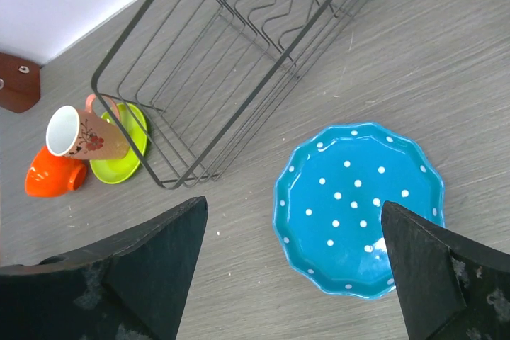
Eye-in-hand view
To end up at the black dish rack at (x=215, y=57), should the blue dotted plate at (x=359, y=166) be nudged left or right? Left.
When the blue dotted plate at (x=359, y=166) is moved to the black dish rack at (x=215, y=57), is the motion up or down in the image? Up.
